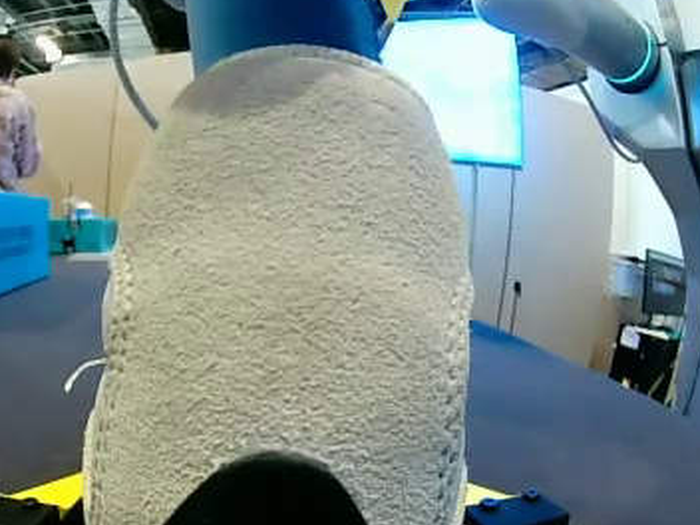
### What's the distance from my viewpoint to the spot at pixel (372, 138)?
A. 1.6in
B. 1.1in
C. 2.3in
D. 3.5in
D

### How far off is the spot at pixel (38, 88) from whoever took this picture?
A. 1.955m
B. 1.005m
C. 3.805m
A

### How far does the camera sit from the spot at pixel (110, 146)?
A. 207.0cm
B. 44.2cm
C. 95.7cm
A

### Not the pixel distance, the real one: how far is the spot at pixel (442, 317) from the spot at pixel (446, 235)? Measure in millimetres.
18mm.

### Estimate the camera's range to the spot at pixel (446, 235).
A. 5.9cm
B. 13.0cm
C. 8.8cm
C

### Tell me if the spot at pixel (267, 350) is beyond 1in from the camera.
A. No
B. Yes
B

